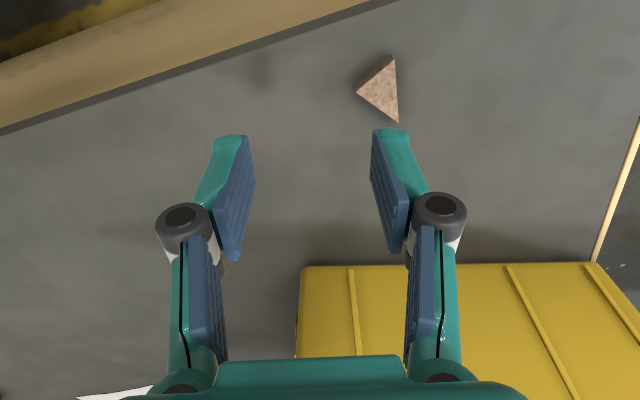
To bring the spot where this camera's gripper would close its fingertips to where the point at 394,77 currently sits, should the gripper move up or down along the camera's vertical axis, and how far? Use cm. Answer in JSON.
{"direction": "up", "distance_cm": 5.0}

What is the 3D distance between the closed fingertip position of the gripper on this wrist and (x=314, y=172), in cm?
8.0

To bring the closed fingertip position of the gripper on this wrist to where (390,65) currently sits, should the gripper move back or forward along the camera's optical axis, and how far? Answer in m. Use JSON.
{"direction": "forward", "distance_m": 0.030}

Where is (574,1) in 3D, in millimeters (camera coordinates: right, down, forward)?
(113, -88, 157)

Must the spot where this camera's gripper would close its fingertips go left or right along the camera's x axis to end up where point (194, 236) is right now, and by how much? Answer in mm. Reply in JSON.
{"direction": "left", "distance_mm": 31}

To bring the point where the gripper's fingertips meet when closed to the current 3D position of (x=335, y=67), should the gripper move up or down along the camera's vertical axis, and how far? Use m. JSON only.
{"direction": "up", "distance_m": 0.056}

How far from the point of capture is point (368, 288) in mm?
253

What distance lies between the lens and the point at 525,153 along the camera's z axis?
0.209 metres

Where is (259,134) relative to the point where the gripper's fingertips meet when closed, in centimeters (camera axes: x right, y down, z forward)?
(-3.1, -2.7, 6.2)

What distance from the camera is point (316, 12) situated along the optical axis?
0.618 ft

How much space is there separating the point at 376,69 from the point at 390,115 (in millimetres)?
24

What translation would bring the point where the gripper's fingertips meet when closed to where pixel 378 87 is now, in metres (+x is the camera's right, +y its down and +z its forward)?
(0.032, -0.046, 0.037)

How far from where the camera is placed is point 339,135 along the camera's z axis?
199mm

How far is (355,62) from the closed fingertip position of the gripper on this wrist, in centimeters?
7.2

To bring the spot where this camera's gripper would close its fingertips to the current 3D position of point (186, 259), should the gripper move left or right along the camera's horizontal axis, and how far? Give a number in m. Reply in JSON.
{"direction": "left", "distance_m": 0.031}

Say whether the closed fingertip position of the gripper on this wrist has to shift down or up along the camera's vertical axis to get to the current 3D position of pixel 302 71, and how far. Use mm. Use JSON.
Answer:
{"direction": "up", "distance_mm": 54}

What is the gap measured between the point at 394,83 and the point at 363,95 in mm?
16

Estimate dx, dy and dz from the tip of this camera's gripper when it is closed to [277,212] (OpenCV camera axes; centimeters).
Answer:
(-2.5, 1.7, 10.0)

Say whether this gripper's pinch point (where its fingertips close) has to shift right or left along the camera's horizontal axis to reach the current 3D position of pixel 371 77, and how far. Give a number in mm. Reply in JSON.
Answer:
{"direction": "right", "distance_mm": 28}

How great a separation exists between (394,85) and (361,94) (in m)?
0.016
